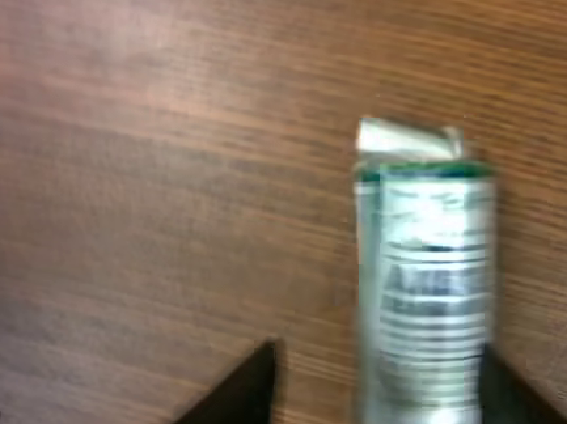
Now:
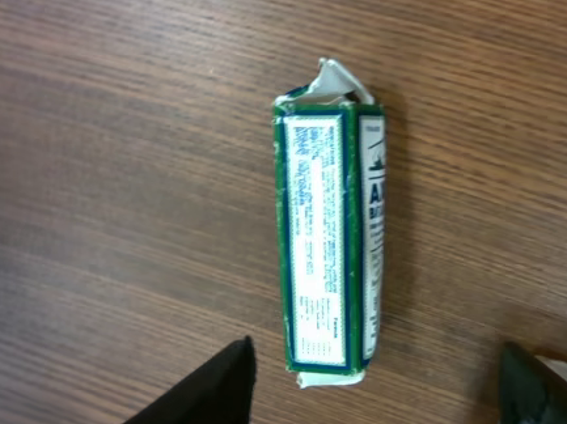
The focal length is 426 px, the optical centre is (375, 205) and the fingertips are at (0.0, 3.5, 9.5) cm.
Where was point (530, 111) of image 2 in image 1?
out of view
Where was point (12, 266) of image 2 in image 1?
[62, 372]
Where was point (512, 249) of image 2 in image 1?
out of view
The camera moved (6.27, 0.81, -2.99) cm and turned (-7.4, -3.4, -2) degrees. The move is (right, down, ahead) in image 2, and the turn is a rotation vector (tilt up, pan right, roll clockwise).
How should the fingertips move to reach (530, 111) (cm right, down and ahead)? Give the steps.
In image 1: out of view, so can't triangulate
Depth ≈ 15.1 cm
Right of the camera = (x - centre x) × depth / focal length = (530 - 375) × 15.1 / 426 = 5.5 cm
Down from the camera = (y - centre y) × depth / focal length = (111 - 205) × 15.1 / 426 = -3.3 cm
Offset = (right, down, depth) - fingertips = (5.5, -3.3, 15.1) - (0.0, 3.5, 9.5) = (5.5, -6.8, 5.6) cm
Between the fingers? no
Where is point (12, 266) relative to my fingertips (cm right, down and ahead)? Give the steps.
In image 1: (62, 372)
Lens distortion: small
Without the rotation = (62, 372) rotated by (7.4, 3.4, 2) degrees = (106, 296)
Shift in x = 106 - 12 = 94 px
Pixels from centre = 106 - 375 = -269 px
Depth = (focal length × move right - pixels from centre × move ahead) / shift = (426 × 6.27 - (-269) × (-2.99)) / 94 = (2671.02 - 804.31) / 94 = 1866.71 / 94 = 19.9 cm
Right of the camera ≈ -17.2 cm
Down from the camera ≈ 2.9 cm
Offset = (right, down, depth) - fingertips = (-17.2, 2.9, 19.9) - (0.0, 3.5, 9.5) = (-17.2, -0.6, 10.4) cm
Between the fingers? no
